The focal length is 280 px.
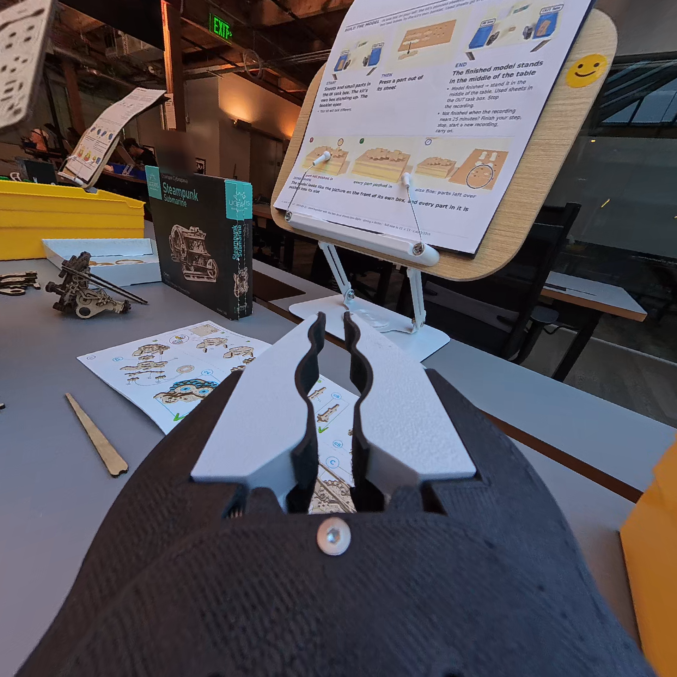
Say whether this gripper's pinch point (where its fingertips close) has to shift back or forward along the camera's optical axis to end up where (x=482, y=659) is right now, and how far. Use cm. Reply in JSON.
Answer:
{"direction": "back", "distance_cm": 11.5}

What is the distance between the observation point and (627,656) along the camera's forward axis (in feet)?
0.134

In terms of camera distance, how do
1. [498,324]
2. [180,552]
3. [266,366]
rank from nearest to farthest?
[180,552] → [266,366] → [498,324]

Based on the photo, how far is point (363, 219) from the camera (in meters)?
0.324

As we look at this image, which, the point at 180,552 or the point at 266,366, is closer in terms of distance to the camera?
the point at 180,552

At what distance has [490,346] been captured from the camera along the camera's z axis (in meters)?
1.187

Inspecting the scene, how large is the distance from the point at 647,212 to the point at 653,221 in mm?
108

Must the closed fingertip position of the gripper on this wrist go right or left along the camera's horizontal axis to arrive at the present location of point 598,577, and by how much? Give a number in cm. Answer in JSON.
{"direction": "right", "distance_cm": 15.3}

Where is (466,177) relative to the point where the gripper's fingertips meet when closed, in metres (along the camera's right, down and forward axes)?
(0.123, -0.140, 0.116)

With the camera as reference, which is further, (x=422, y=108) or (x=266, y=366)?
(x=422, y=108)

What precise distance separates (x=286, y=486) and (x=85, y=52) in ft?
26.771

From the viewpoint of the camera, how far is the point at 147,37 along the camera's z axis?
3902 mm

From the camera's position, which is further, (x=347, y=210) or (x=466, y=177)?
(x=347, y=210)

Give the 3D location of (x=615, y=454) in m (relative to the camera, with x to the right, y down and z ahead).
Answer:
(0.256, 0.107, 0.262)

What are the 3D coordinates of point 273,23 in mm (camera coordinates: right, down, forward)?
(-978, -4766, 4292)

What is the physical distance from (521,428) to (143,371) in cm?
36.2

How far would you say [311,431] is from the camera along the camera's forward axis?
74 mm

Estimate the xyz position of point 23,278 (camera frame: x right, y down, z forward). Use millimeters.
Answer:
(-422, -81, 380)

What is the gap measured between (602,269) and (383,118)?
4272 millimetres

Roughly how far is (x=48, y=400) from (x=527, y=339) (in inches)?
55.22

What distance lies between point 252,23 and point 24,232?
6.255m

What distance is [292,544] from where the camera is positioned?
0.161ft

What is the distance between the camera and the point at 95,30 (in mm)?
4768

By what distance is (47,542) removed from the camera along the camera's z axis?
5.52 inches

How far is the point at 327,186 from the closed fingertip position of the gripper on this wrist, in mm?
274

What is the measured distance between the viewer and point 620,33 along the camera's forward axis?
2412 mm

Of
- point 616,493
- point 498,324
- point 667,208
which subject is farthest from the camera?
point 667,208
